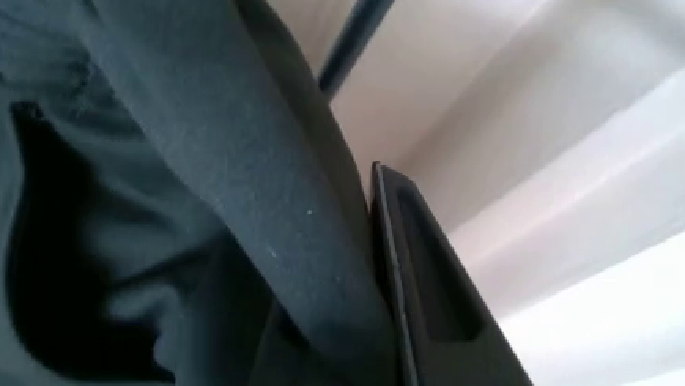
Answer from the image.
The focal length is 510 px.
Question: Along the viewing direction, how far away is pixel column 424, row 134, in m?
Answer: 0.700 metres

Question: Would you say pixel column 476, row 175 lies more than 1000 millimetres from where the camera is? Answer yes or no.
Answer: No

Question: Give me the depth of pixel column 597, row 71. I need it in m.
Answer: 0.513 metres

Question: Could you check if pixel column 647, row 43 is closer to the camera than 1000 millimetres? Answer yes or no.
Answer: Yes

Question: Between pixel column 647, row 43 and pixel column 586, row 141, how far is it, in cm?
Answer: 12.5 centimetres

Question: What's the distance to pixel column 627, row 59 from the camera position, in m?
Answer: 0.491 metres

